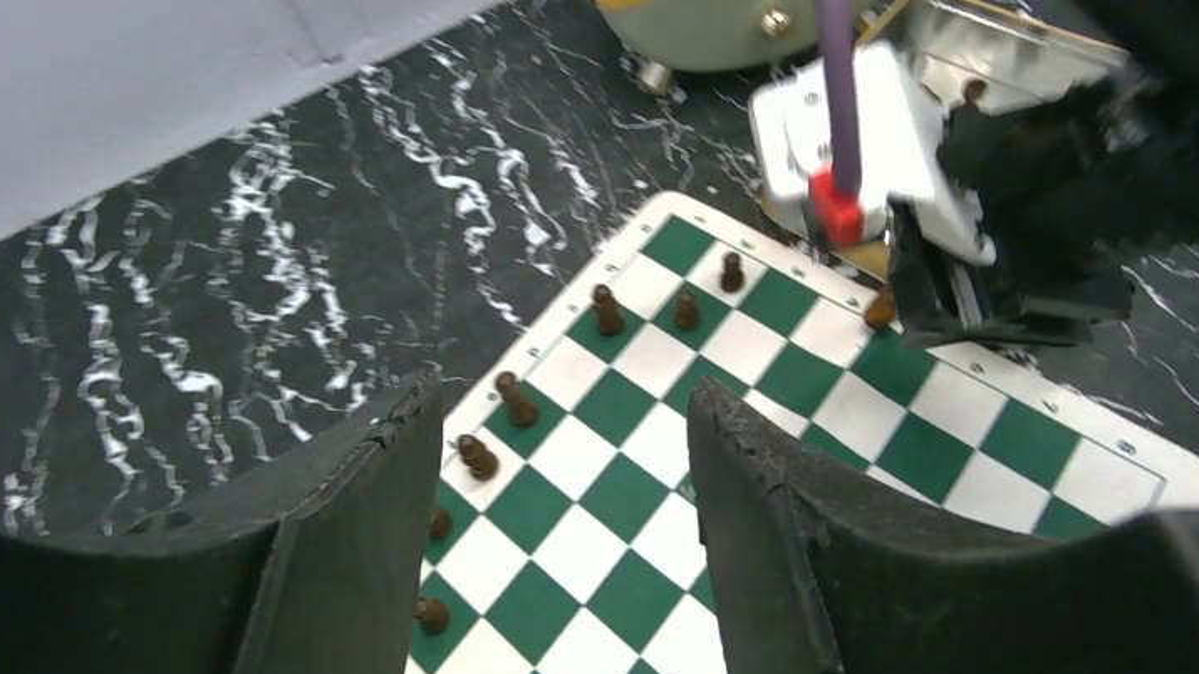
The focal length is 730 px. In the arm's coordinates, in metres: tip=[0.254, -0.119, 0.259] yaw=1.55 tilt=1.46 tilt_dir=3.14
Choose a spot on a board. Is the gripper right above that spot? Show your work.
Board: at (564, 570)
Going straight down, the gripper lands at: (646, 612)
Error right in the picture ≈ -0.041 m
Error up in the picture ≈ 0.021 m
Picture right, in the arm's axes = (cos(yaw), sin(yaw)) = (cos(1.55), sin(1.55)) = (0.021, 1.000)
Picture up, in the arm's axes = (-sin(yaw), cos(yaw)) = (-1.000, 0.021)
Move = error right × picture right + error up × picture up = -0.041 × (0.021, 1.000) + 0.021 × (-1.000, 0.021) = (-0.022, -0.041) m
New position = tip + move = (0.254, -0.119) + (-0.022, -0.041) = (0.232, -0.160) m
Length of the move = √((-0.022)² + (-0.041)²) = 0.047 m
Lined up (within 0.02 m)? 0.047 ≥ 0.02, so no
